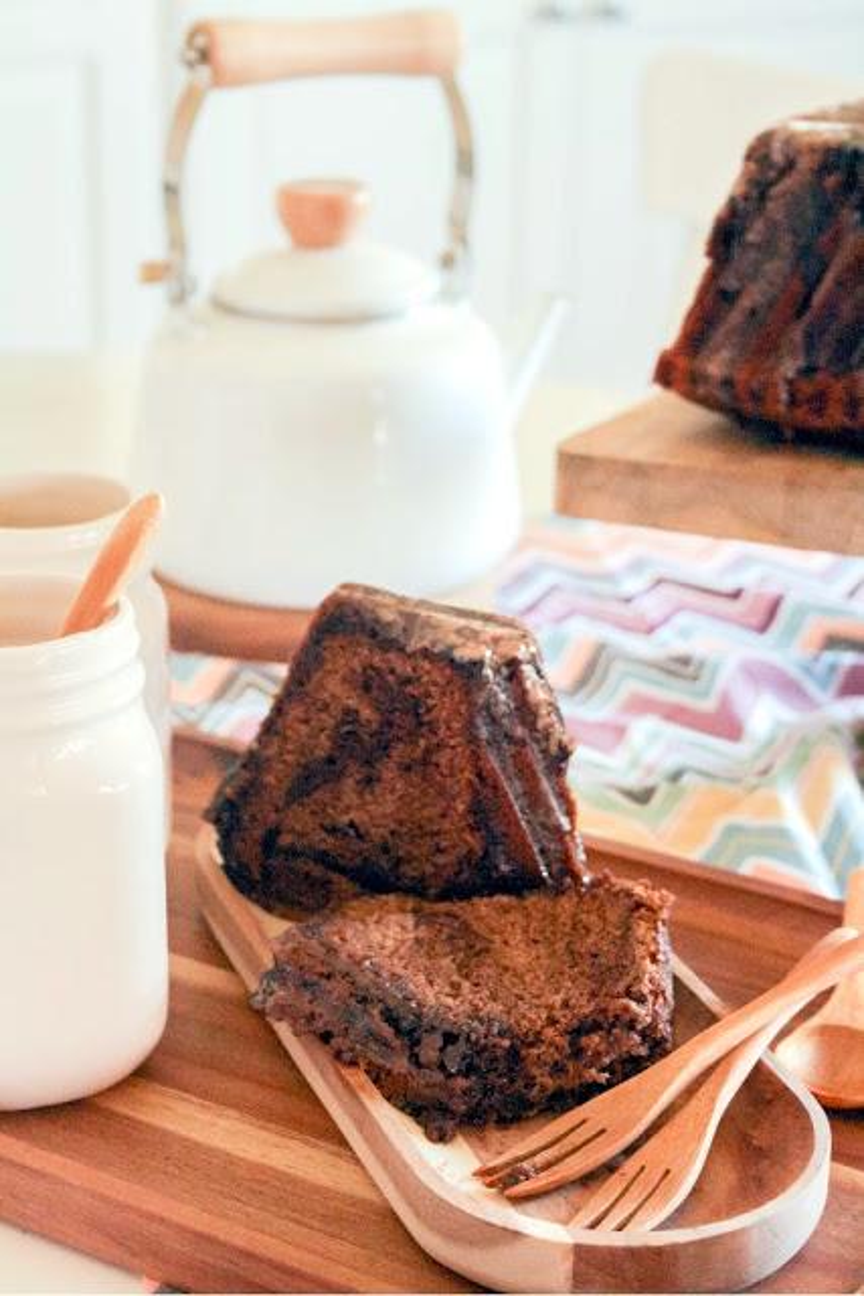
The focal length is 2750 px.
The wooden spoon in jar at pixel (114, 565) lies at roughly 74.6 centimetres from the camera.
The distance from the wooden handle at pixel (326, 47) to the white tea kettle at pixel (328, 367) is 13.6 centimetres.
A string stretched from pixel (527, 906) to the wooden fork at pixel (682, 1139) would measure 9.6 centimetres.
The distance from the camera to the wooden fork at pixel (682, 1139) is 73.7 centimetres.
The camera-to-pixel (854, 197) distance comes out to 85.6 centimetres.
